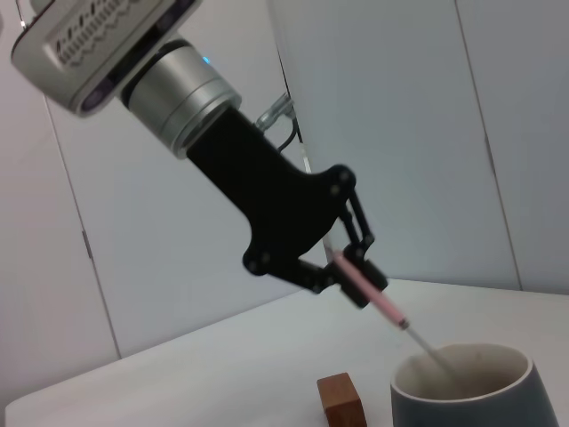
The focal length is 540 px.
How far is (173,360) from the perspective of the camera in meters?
0.778

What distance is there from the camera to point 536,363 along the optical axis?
1.616ft

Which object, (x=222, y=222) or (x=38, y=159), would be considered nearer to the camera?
(x=38, y=159)

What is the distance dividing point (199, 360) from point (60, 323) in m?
0.253

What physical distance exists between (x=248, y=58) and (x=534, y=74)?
56.1 centimetres

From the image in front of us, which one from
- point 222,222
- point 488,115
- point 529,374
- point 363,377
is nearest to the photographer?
point 529,374

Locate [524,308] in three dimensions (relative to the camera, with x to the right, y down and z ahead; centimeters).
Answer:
(27.7, 11.1, 64.4)

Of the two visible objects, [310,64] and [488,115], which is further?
[310,64]

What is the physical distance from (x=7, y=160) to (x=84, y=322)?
0.275m

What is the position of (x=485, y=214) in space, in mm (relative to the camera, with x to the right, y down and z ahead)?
(265, 0, 735)

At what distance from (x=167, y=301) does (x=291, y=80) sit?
49.2 centimetres

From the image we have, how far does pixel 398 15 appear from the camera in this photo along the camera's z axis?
31.05 inches

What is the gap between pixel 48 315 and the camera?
32.94 inches

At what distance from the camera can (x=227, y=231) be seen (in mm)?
985

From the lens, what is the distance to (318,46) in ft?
3.194

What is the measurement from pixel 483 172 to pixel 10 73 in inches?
28.15

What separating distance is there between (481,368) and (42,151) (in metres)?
0.758

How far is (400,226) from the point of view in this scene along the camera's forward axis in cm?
89.5

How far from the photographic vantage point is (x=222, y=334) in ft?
2.771

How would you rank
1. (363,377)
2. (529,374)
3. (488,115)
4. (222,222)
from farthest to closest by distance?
(222,222), (488,115), (363,377), (529,374)

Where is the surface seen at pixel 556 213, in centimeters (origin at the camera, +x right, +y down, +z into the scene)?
(31.5, -0.1, 64.4)

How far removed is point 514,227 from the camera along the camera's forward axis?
0.700 metres

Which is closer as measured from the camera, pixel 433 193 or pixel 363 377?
pixel 363 377
